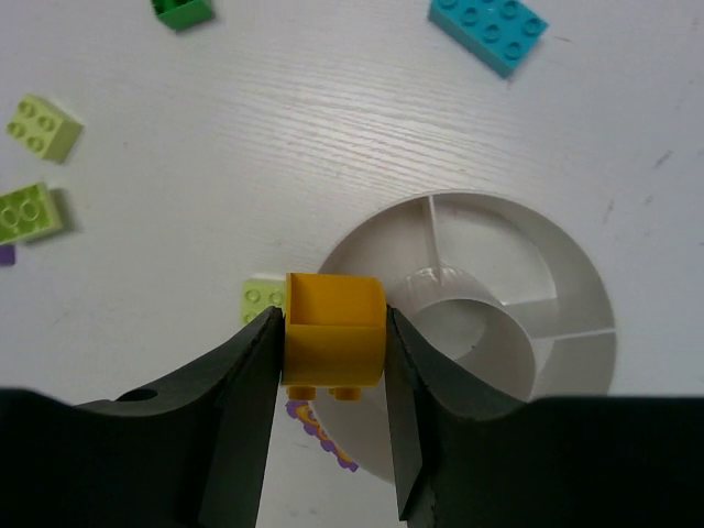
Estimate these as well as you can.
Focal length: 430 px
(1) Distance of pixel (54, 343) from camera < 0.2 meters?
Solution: No
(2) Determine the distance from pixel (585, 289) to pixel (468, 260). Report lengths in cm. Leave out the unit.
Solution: 7.8
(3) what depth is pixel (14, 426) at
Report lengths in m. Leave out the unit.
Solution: 0.034
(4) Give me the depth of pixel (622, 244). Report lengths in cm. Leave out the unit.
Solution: 27.6
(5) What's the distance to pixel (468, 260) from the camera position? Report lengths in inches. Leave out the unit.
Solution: 11.0
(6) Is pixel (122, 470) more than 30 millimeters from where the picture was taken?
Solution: Yes
